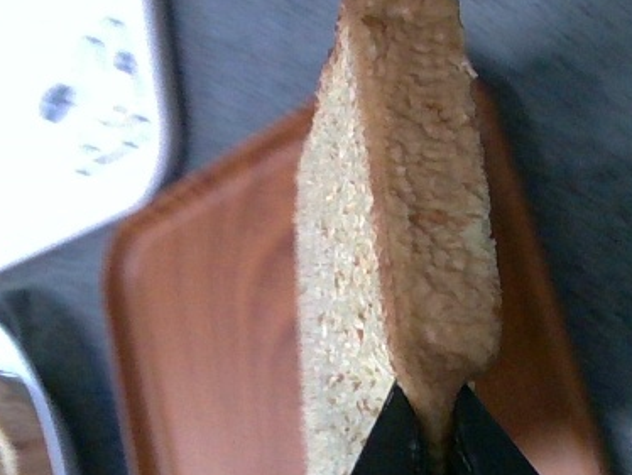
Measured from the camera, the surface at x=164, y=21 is 0.309 m away.
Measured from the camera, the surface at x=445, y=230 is 0.087 m away.
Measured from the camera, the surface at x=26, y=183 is 0.402 m away.
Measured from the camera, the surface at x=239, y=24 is 0.279 m away.
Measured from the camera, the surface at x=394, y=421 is 0.085 m away.
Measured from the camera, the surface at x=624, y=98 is 0.173 m away.
